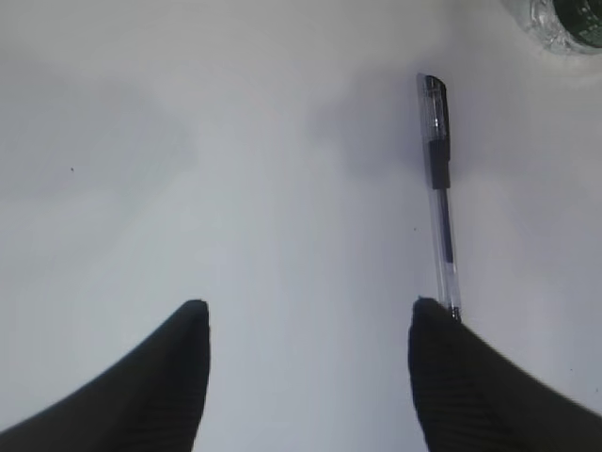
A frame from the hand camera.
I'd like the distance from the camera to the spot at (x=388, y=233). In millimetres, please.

287 millimetres

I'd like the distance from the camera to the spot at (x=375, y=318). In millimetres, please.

288 millimetres

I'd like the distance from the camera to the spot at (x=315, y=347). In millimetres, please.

286 millimetres

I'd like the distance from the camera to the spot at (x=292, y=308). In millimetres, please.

284 millimetres

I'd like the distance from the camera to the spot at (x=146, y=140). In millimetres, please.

276 millimetres

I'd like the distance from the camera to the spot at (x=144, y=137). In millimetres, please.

275 millimetres

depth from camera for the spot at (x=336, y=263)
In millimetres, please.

285 millimetres

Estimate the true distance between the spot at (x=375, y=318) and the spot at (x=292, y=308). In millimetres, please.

53 millimetres

